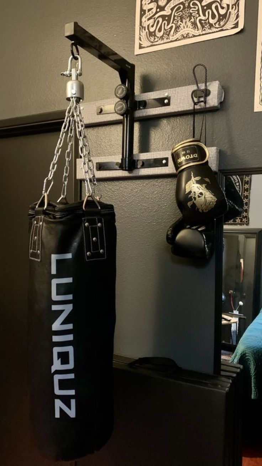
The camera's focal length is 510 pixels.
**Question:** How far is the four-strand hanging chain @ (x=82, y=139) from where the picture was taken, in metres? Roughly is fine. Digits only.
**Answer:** 1.7

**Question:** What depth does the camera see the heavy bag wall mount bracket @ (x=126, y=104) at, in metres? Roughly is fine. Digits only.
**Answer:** 2.0

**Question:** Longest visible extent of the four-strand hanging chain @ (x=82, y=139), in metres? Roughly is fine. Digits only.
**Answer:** 0.5

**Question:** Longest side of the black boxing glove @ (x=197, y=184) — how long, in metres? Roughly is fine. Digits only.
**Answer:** 0.3

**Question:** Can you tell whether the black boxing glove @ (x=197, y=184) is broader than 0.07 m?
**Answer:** Yes

